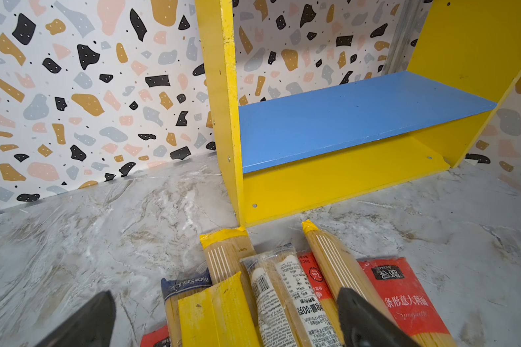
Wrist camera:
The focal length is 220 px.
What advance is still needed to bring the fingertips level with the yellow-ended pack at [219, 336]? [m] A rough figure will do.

about 0.09 metres

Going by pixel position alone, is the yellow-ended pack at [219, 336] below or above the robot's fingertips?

below

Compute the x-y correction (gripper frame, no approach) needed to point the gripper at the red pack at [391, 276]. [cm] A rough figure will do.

24 centimetres to the right / 17 centimetres down

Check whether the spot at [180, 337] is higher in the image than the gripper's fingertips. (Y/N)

N

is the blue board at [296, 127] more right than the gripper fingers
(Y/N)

Y

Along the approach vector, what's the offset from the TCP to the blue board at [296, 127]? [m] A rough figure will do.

about 0.34 metres

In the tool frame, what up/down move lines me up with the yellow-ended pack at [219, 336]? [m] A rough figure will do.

0.17 metres down

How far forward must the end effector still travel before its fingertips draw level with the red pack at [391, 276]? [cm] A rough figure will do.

about 16 centimetres

